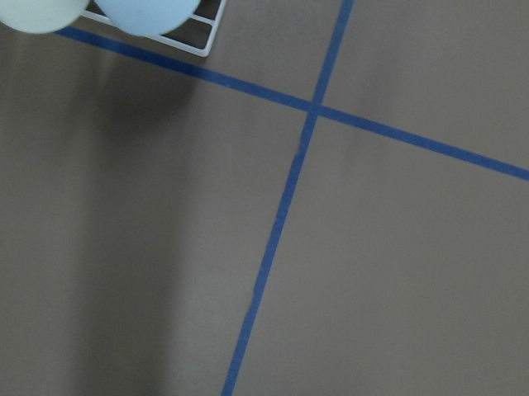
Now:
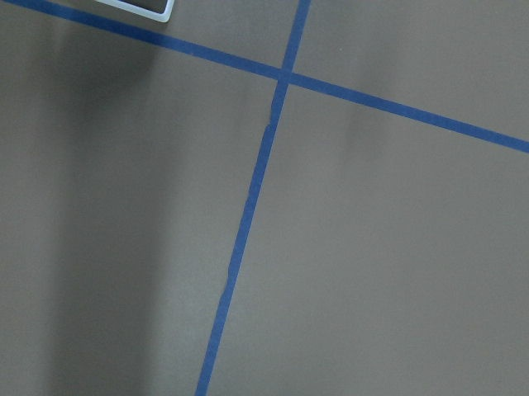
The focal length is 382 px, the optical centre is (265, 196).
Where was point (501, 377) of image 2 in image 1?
out of view
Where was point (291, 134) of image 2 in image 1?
[318, 163]
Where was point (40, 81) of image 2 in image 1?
[86, 108]
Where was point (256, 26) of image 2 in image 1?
[289, 62]
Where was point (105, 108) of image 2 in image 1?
[145, 134]
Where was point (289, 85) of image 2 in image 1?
[318, 117]
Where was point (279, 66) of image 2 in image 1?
[310, 99]
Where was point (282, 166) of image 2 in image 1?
[309, 193]
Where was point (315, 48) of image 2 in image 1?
[344, 83]
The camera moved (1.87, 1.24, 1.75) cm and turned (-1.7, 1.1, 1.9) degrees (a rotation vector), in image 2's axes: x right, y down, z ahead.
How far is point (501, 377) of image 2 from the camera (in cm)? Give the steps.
Same point in image 1: out of view, so can't triangulate
Estimated depth ≈ 38.3 cm
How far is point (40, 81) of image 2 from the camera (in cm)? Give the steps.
Same point in image 1: (86, 108)
Lens distortion: small
Without the rotation = (86, 108) rotated by (1.7, -1.1, -1.9) degrees = (73, 101)
Shift in x = 73 - 40 = 33 px
Pixels from centre = 73 - 265 = -192 px
Depth = (focal length * move right - pixels from centre * move ahead) / shift = (382 * 1.87 - (-192) * 1.75) / 33 = (714.34 - (-336)) / 33 = 1050.34 / 33 = 31.8 cm
